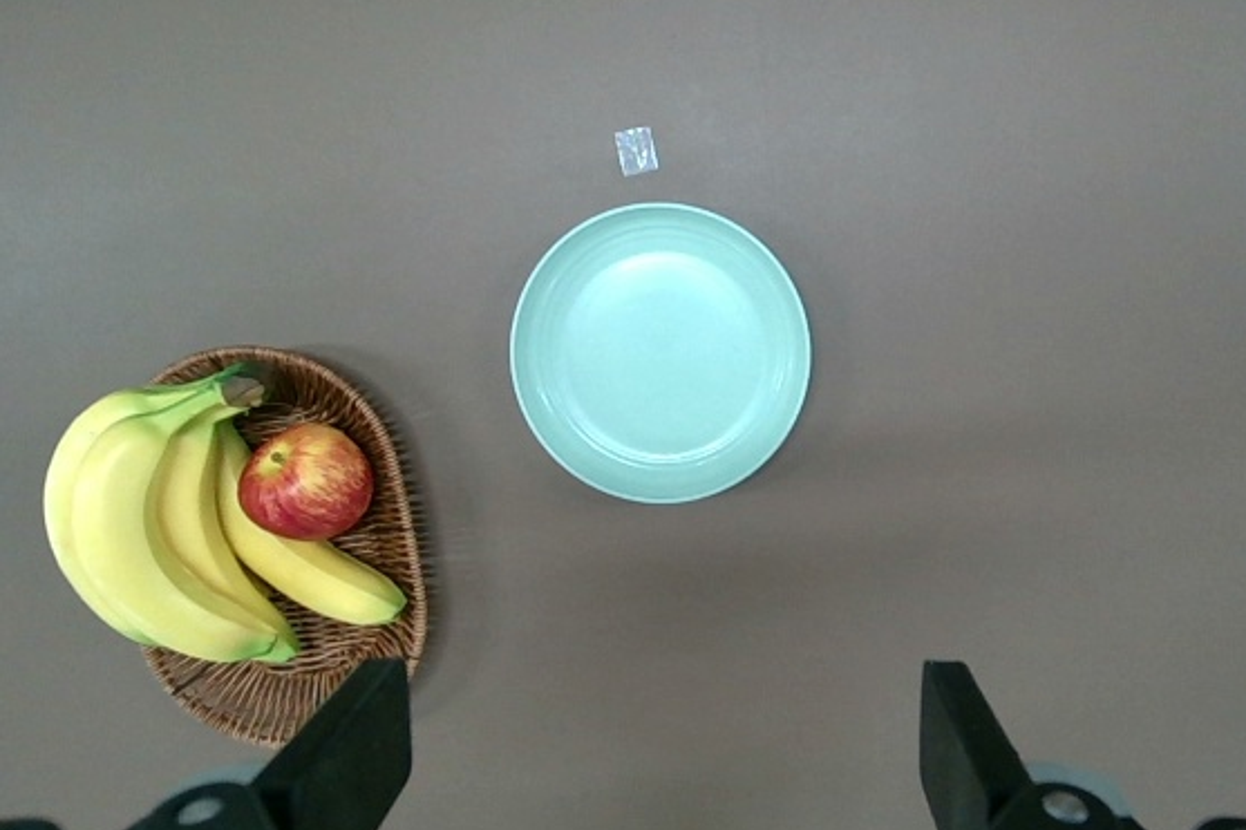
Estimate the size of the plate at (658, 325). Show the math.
Physical size: about 19.6 cm
Edges: (659, 204), (659, 502)
Apparent size = 502 - 204 = 298 px
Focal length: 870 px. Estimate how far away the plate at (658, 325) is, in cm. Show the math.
Distance from the camera = focal length * physical size / apparent size = 870 * 19.6 / 298 = 57.2 cm
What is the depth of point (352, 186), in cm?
58.6
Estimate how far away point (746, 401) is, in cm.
58.7
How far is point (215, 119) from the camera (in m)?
0.584
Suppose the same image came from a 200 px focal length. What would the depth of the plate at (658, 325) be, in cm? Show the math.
Distance from the camera = focal length * physical size / apparent size = 200 * 19.6 / 298 = 13.2 cm
